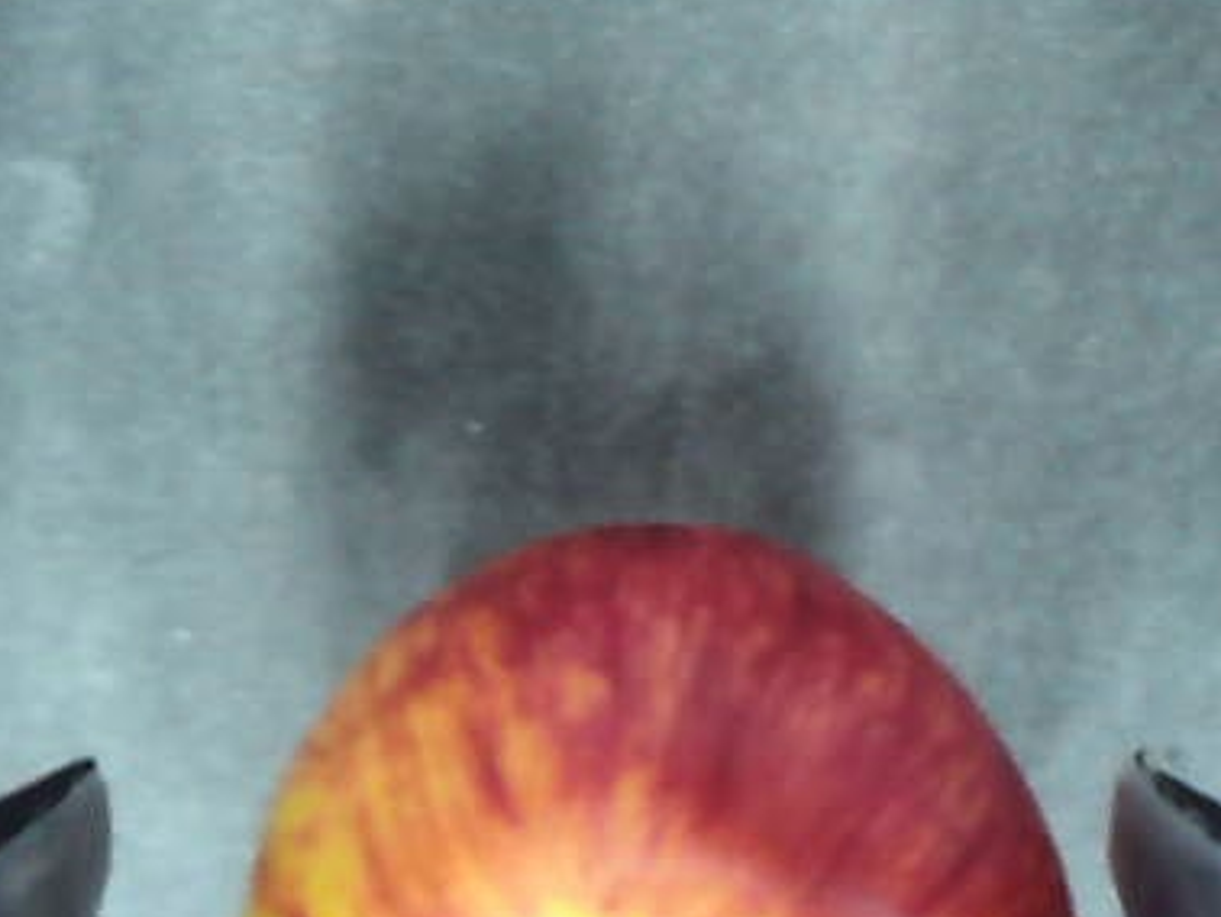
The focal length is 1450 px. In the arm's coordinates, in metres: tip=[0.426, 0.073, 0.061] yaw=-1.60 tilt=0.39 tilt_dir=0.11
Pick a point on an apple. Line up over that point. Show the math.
Apple: at (667, 912)
Going straight down, the gripper lands at: (628, 799)
Error right in the picture ≈ 0.004 m
Error up in the picture ≈ -0.005 m
Picture right, in the arm's axes = (cos(yaw), sin(yaw)) = (cos(-1.60), sin(-1.60)) = (-0.029, -1.000)
Picture up, in the arm's axes = (-sin(yaw), cos(yaw)) = (1.000, -0.029)
Move = error right * picture right + error up * picture up = 0.004 * (-0.029, -1.000) + (-0.005) * (1.000, -0.029) = (-0.005, -0.004) m
Goal = tip + move = (0.426, 0.073) + (-0.005, -0.004) = (0.421, 0.069) m
Distance to move = sqrt((-0.005)^2 + (-0.004)^2) = 0.006 m
Lined up already (within 0.02 m)? 0.006 < 0.02, so yes
